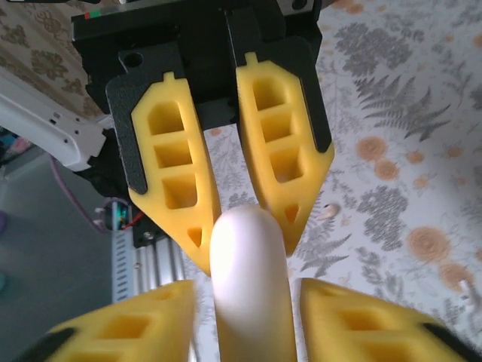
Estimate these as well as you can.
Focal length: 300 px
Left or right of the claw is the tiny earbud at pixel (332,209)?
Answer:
It's right for the tiny earbud at pixel (332,209).
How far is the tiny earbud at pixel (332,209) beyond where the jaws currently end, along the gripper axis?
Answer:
About 26.8 centimeters.
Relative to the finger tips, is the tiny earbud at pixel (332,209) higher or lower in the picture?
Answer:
In the picture, the tiny earbud at pixel (332,209) appears higher than the finger tips.
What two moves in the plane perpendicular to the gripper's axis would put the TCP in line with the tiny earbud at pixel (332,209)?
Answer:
Move 12.0 centimeters right and 12.8 centimeters down.
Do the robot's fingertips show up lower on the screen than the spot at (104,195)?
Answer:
Yes.
